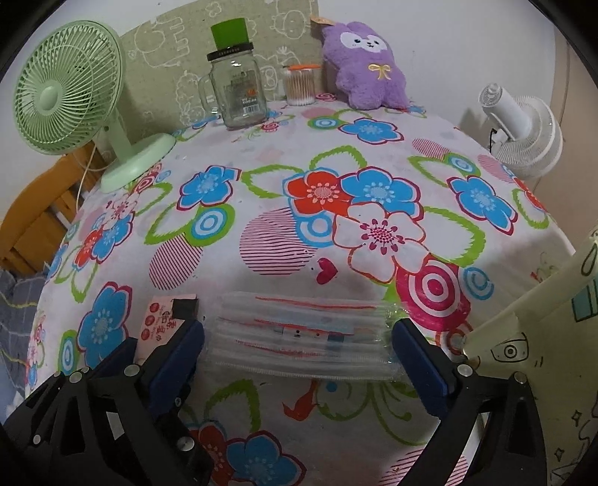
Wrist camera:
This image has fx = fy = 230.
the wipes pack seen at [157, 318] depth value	13.2 cm
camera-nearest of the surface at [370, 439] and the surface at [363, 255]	the surface at [370, 439]
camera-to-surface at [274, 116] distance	33.4 cm
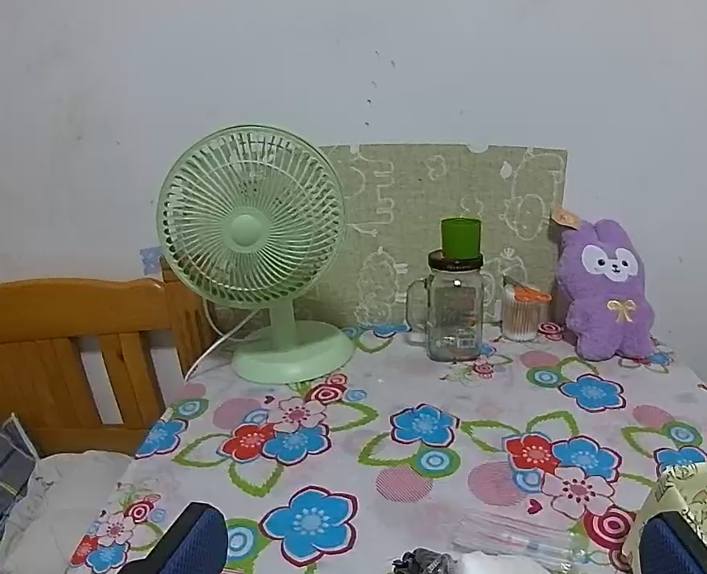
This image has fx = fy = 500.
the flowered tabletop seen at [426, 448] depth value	47.7 cm
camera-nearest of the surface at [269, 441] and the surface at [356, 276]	the surface at [269, 441]
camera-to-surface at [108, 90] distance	71.0 cm
